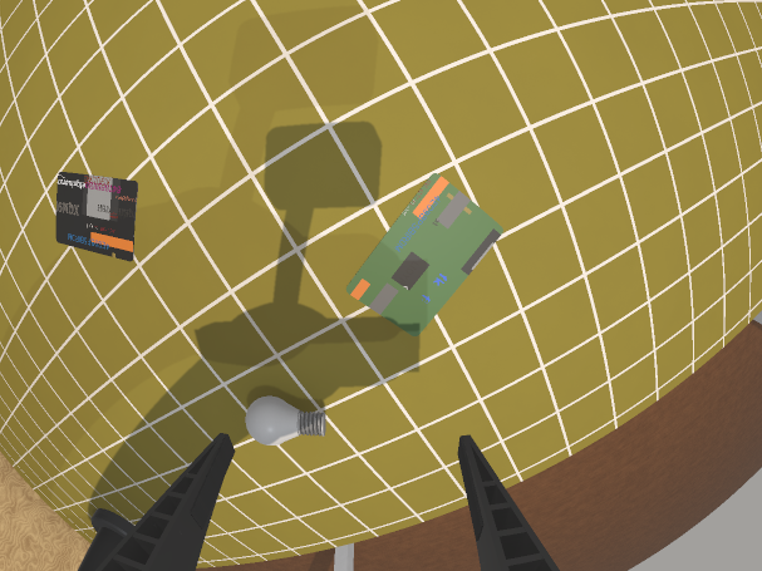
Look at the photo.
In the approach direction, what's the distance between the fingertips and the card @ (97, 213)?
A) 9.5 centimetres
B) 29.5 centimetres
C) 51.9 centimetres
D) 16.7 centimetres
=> A
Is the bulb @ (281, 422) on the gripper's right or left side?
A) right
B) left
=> B
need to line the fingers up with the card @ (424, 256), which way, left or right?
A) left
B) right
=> B
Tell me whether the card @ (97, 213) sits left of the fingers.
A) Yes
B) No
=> A
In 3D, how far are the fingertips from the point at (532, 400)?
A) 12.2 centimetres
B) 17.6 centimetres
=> B
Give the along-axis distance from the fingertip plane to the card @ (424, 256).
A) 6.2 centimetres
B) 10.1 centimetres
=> B
